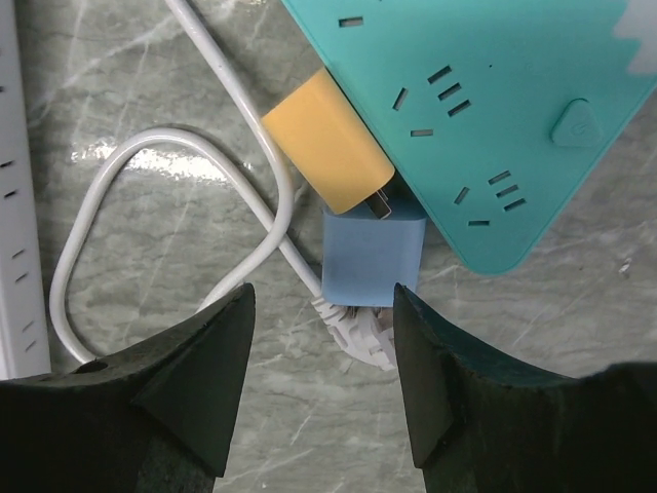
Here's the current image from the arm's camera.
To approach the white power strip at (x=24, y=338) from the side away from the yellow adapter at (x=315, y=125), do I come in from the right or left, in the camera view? left
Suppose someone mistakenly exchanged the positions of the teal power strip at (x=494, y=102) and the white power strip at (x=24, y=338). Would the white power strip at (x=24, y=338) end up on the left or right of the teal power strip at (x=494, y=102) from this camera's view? right
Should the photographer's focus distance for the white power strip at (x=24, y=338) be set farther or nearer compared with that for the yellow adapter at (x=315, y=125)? farther
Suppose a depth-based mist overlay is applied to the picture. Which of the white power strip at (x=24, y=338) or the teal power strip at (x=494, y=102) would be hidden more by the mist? the white power strip
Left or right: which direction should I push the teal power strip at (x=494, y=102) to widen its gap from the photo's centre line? right
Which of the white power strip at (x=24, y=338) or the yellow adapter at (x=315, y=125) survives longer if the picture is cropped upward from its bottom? the yellow adapter
